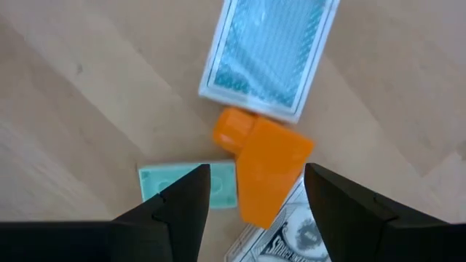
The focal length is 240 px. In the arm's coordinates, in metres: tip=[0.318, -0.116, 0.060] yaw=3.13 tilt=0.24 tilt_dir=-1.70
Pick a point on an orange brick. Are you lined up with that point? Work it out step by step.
Orange brick: pixel (266, 167)
Going straight down, the gripper lands at: (250, 157)
Offset right in the image ≈ 0.010 m
Offset up in the image ≈ -0.007 m
Image right, in the arm's axes = (cos(yaw), sin(yaw)) = (cos(3.13), sin(3.13)) = (-1.000, 0.012)
Image up, in the arm's axes = (-sin(yaw), cos(yaw)) = (-0.012, -1.000)
Move = offset right * image right + offset up * image up = 0.010 * (-1.000, 0.012) + (-0.007) * (-0.012, -1.000) = (-0.010, 0.007) m
New position = tip + move = (0.318, -0.116) + (-0.010, 0.007) = (0.308, -0.109) m
Distance to move = sqrt((-0.010)^2 + 0.007^2) = 0.012 m
Lined up (within 0.02 m)? 0.012 < 0.02, so yes
